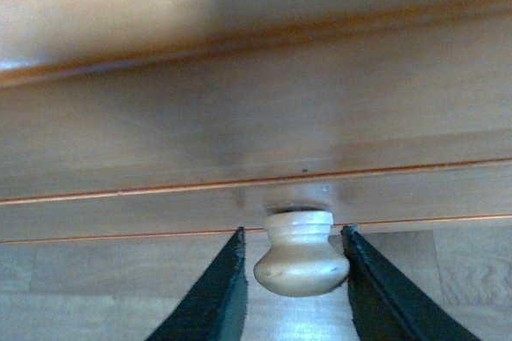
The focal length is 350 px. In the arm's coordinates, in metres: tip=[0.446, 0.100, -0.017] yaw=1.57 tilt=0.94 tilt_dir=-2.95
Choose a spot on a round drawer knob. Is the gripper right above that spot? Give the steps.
Round drawer knob: at (300, 255)
Going straight down, the gripper lands at: (287, 235)
Gap right in the image: about 0.005 m
Gap up in the image: about -0.007 m
Image right, in the arm's axes = (cos(yaw), sin(yaw)) = (cos(1.57), sin(1.57)) = (0.001, 1.000)
Image up, in the arm's axes = (-sin(yaw), cos(yaw)) = (-1.000, 0.001)
Move = gap right * image right + gap up * image up = 0.005 * (0.001, 1.000) + (-0.007) * (-1.000, 0.001) = (0.007, 0.005) m
Target = tip + move = (0.446, 0.100) + (0.007, 0.005) = (0.453, 0.105) m
Distance to move = sqrt(0.007^2 + 0.005^2) = 0.009 m
Lined up (within 0.02 m)? 0.009 < 0.02, so yes
